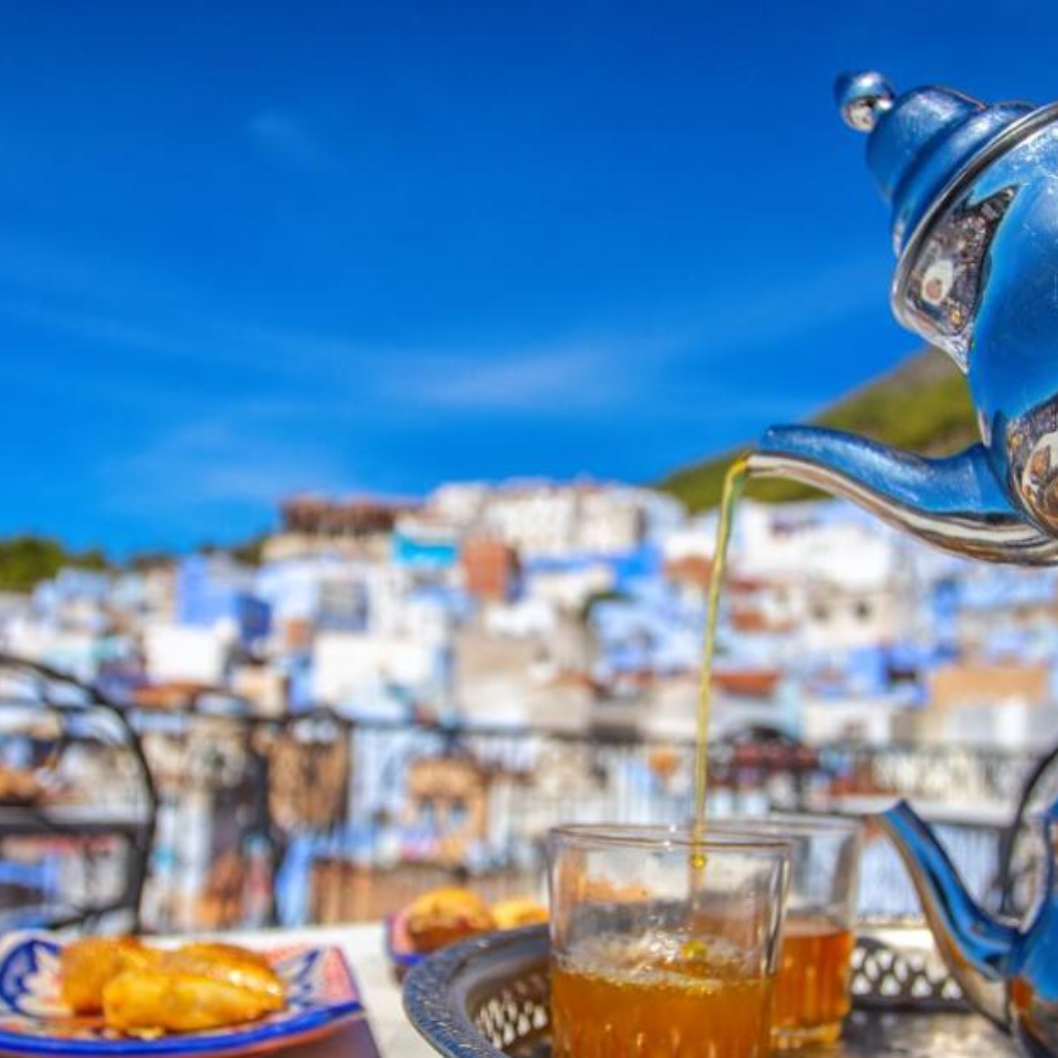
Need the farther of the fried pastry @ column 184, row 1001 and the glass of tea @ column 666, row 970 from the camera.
The fried pastry.
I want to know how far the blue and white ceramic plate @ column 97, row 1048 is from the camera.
Roughly 469 mm.
